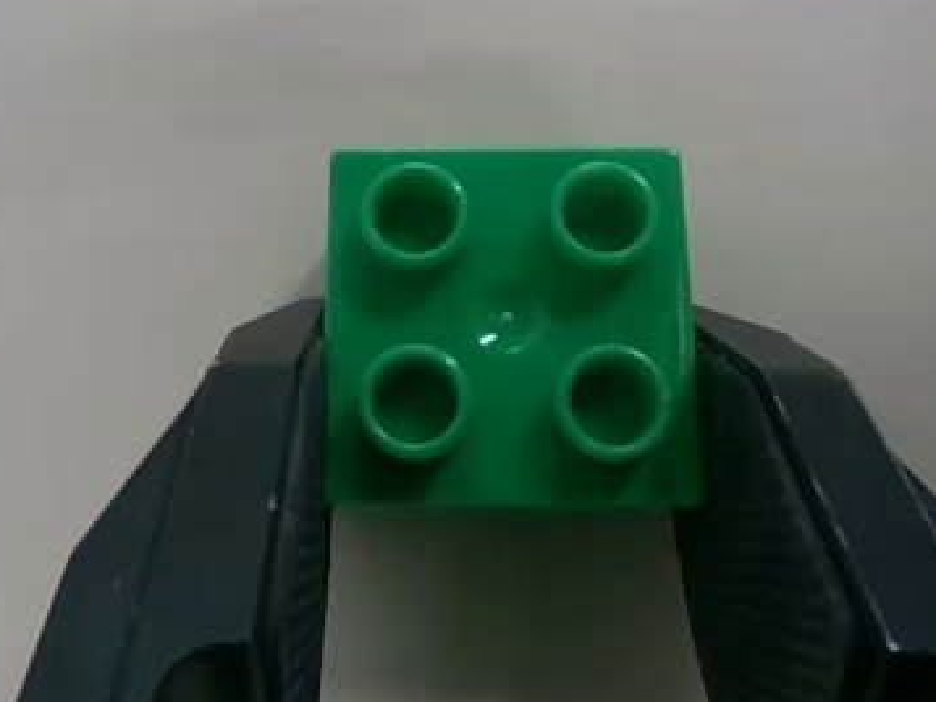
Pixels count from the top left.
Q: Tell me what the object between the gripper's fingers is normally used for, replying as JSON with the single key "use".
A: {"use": "building toy structures"}
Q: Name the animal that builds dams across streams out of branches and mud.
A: Beaver
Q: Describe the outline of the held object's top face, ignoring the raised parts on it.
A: Roughly square
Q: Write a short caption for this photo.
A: Gripper holding a green toy brick
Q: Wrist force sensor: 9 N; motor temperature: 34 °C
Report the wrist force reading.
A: 9 N
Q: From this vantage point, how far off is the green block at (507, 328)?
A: roughly 8.8 cm
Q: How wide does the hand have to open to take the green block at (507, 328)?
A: roughly 3.1 cm
